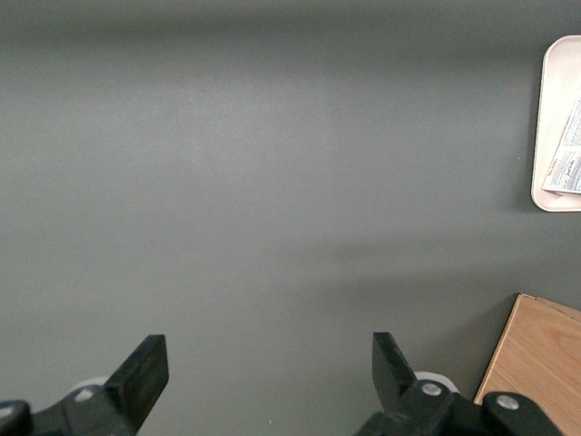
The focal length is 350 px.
The point at [424, 337] is at a depth of 60.9 centimetres.
The depth of the point at [516, 242] is 57.7 centimetres.
Of the two, the point at [124, 420] and the point at [68, 50], the one nearest the camera is the point at [124, 420].
The range from the camera to the point at [292, 103] is 54.1 centimetres.
Relative to the camera, the point at [202, 100] sits at a depth of 54.0 centimetres.
